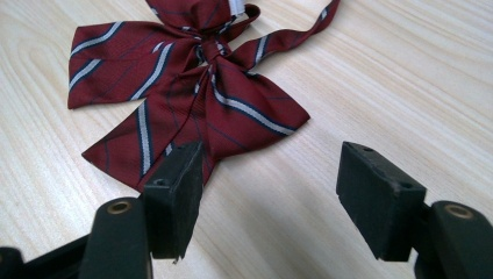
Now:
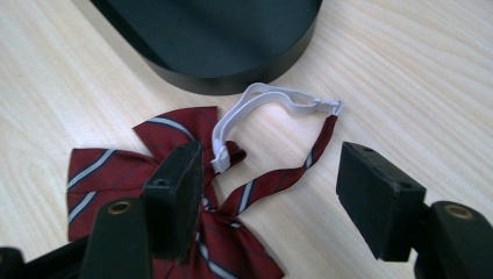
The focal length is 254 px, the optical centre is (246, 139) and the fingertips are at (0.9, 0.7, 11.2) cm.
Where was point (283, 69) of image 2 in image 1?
out of view
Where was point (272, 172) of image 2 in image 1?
[286, 29]
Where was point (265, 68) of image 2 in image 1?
out of view
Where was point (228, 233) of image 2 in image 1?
[246, 77]
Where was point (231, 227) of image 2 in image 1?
[248, 74]
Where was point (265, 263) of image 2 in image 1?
[288, 105]
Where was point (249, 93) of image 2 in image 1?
out of view
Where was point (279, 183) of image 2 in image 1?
[293, 40]
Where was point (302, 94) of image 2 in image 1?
out of view
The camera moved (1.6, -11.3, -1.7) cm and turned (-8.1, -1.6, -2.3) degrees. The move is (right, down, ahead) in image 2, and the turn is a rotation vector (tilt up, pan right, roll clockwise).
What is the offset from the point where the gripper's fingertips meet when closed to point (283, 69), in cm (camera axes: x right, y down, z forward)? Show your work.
Match in image 1: out of view, so can't triangulate
Depth by eye ≈ 18.3 cm
Right of the camera = (x - centre x) × depth / focal length = (283 - 246) × 18.3 / 254 = 2.7 cm
Down from the camera = (y - centre y) × depth / focal length = (69 - 139) × 18.3 / 254 = -5.0 cm
Offset = (right, down, depth) - fingertips = (2.7, -5.0, 18.3) - (0.9, 0.7, 11.2) = (1.8, -5.7, 7.1) cm
Is that point where the fingertips would close? no
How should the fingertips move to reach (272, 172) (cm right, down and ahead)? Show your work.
Match in image 1: (286, 29)
Lens distortion: small
Corrected for the turn = (286, 29) rotated by (8.1, 1.6, 2.3) degrees = (302, -15)
Shift in y = -15 - 172 = -187 px
Pixels from centre = -15 - 139 = -154 px
Depth = (focal length × move down - pixels from centre × move ahead) / shift = (254 × (-11.3) - (-154) × (-1.7)) / (-187) = (-2870.2 - 261.8) / (-187) = -3132 / (-187) = 16.7 cm
Right of the camera = (x - centre x) × depth / focal length = (272 - 246) × 16.7 / 254 = 1.7 cm
Down from the camera = (y - centre y) × depth / focal length = (172 - 139) × 16.7 / 254 = 2.2 cm
Offset = (right, down, depth) - fingertips = (1.7, 2.2, 16.7) - (0.9, 0.7, 11.2) = (0.8, 1.5, 5.5) cm
Is that point where the fingertips would close? no
